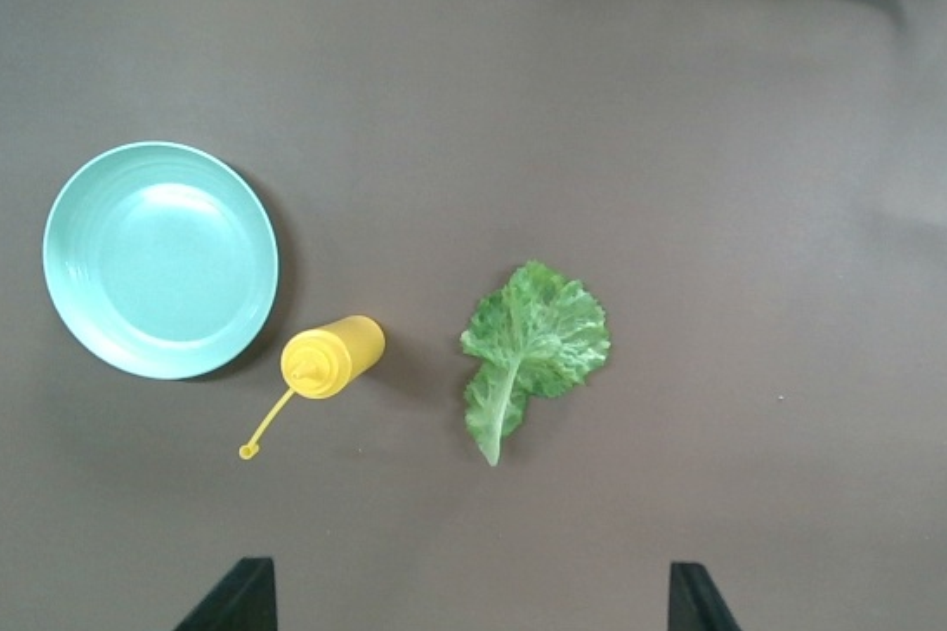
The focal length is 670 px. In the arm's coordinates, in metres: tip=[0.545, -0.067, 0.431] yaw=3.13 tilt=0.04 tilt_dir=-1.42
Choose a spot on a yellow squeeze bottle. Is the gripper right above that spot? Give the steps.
Yellow squeeze bottle: at (323, 357)
Spot straight below the gripper: (508, 365)
Offset right in the image: about -0.120 m
Offset up in the image: about 0.023 m
Image right, in the arm's axes = (cos(yaw), sin(yaw)) = (cos(3.13), sin(3.13)) = (-1.000, 0.012)
Image up, in the arm's axes = (-sin(yaw), cos(yaw)) = (-0.012, -1.000)
Move = offset right * image right + offset up * image up = -0.120 * (-1.000, 0.012) + 0.023 * (-0.012, -1.000) = (0.120, -0.024) m
New position = tip + move = (0.545, -0.067) + (0.120, -0.024) = (0.665, -0.091) m
Length of the move = sqrt(0.120^2 + (-0.024)^2) = 0.122 m
Lined up (within 0.02 m)? 0.122 >= 0.02, so no
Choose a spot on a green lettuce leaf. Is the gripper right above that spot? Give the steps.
Green lettuce leaf: at (540, 338)
Spot straight below the gripper: (508, 365)
Offset right in the image: about 0.027 m
Offset up in the image: about 0.021 m
Image right, in the arm's axes = (cos(yaw), sin(yaw)) = (cos(3.13), sin(3.13)) = (-1.000, 0.012)
Image up, in the arm's axes = (-sin(yaw), cos(yaw)) = (-0.012, -1.000)
Move = offset right * image right + offset up * image up = 0.027 * (-1.000, 0.012) + 0.021 * (-0.012, -1.000) = (-0.027, -0.021) m
New position = tip + move = (0.545, -0.067) + (-0.027, -0.021) = (0.518, -0.088) m
Length of the move = sqrt((-0.027)^2 + (-0.021)^2) = 0.034 m
Lined up (within 0.02 m)? 0.034 >= 0.02, so no
